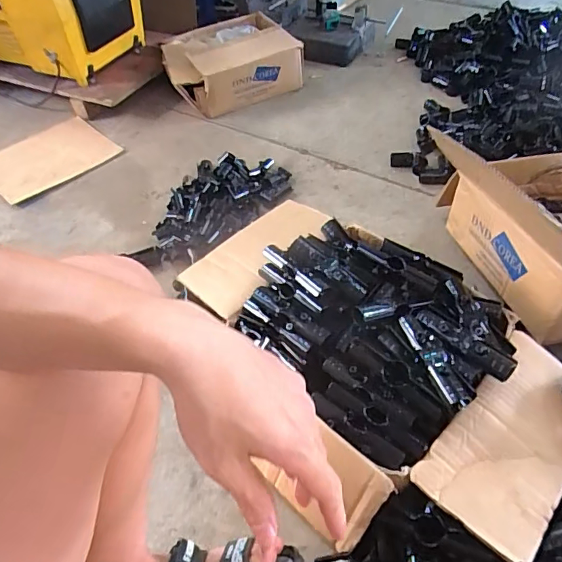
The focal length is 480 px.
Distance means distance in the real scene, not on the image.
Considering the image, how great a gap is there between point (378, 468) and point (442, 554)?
10.4cm

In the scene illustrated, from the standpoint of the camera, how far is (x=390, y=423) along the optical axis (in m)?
0.586

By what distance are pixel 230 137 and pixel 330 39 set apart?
499 mm

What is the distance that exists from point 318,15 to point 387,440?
140.2cm

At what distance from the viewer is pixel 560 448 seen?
0.581 m

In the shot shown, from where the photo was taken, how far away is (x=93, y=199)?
113.7cm

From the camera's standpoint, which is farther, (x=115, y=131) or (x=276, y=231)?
(x=115, y=131)

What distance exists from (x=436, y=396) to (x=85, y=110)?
123.5cm

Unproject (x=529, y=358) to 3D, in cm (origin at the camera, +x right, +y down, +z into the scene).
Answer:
(32.4, 9.9, 62.7)

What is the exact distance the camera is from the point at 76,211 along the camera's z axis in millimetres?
1133

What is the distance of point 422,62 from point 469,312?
101.5 centimetres

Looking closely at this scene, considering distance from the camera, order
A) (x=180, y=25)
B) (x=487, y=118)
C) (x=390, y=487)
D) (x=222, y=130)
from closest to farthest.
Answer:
(x=390, y=487) < (x=487, y=118) < (x=222, y=130) < (x=180, y=25)

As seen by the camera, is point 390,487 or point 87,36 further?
point 87,36

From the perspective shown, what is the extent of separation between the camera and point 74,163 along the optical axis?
125.6 centimetres

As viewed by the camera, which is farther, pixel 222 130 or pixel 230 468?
pixel 222 130

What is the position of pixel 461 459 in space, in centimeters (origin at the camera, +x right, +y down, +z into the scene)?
(21.0, 20.4, 57.2)

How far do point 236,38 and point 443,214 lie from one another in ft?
2.631

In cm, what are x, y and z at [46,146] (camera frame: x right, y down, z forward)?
(-65.4, -38.0, 131.2)

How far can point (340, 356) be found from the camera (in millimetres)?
643

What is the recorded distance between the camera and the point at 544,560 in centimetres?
52.8

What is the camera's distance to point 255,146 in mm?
1206

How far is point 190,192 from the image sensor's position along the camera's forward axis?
1033 millimetres

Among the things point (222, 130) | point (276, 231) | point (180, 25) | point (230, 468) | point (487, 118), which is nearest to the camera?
point (230, 468)
